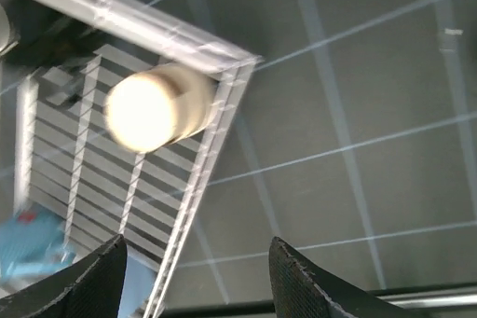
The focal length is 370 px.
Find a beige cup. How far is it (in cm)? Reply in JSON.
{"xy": [157, 107], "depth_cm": 30.8}
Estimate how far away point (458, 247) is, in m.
0.381
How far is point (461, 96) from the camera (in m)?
0.331
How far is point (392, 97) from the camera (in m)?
0.352
